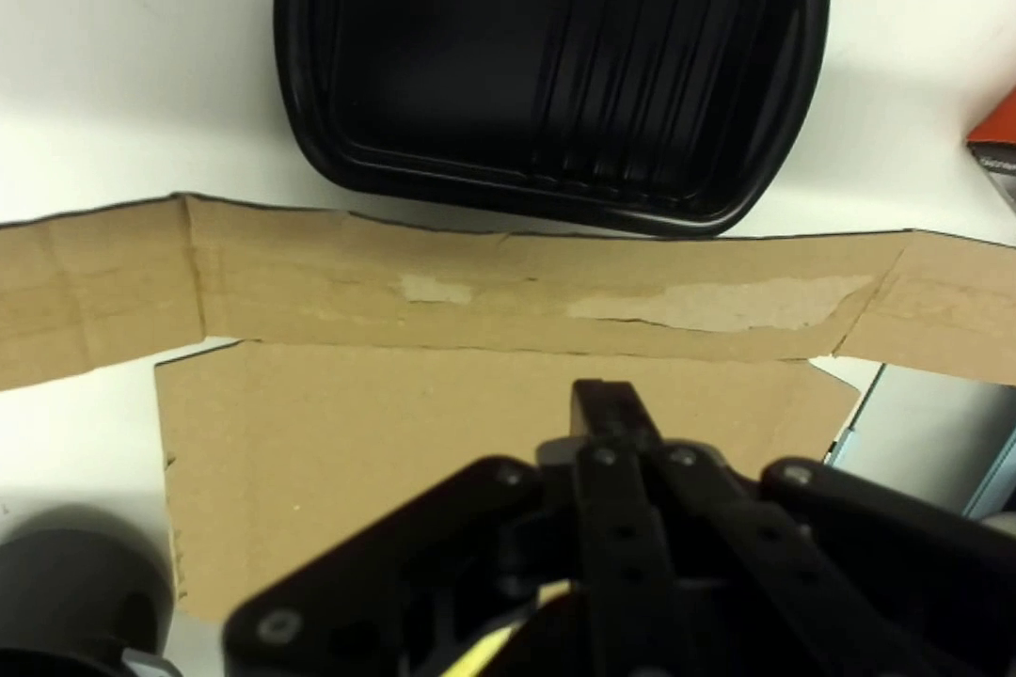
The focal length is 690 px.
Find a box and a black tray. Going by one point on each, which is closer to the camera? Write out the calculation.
Box: pixel (421, 332), depth ≈ 22.7 cm
Black tray: pixel (589, 111), depth ≈ 35.0 cm
Depths: 22.7 < 35.0
Answer: box
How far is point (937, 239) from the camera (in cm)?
23.8
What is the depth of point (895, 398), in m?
0.47
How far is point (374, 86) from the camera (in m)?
0.33
